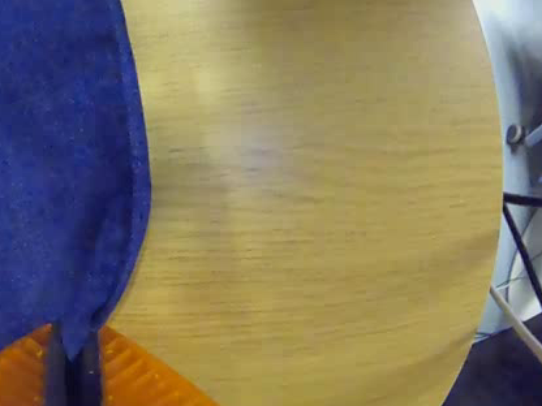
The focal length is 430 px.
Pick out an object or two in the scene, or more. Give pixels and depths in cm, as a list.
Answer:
- table (309, 96): 14.5 cm

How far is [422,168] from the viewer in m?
0.16

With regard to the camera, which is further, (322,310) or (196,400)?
(322,310)

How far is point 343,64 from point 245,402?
15.2 cm

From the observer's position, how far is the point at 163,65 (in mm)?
133

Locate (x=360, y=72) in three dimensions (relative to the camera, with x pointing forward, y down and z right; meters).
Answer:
(0.148, -0.051, 0.037)

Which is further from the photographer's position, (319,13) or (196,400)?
(319,13)

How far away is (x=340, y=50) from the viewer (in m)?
0.15

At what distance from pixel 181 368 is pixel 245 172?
89 millimetres

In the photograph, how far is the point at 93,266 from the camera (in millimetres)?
137

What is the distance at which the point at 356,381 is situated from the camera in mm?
169

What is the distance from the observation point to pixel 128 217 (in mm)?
137

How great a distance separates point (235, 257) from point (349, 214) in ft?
0.15

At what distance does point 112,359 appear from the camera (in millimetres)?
117

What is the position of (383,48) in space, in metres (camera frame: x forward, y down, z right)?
(0.149, -0.062, 0.049)

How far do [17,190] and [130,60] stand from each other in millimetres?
68

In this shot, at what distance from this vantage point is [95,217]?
0.442 feet
